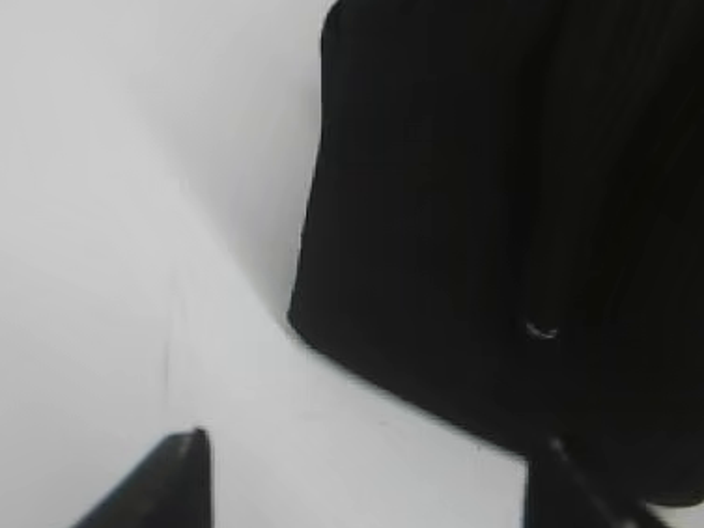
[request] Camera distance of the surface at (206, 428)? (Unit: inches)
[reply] 12.7in
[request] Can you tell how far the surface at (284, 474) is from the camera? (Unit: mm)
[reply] 313mm
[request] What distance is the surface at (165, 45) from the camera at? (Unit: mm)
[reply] 413mm
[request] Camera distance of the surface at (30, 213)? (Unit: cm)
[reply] 37.0cm
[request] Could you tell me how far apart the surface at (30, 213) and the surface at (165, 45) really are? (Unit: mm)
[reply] 100mm
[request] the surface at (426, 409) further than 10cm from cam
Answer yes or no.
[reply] yes
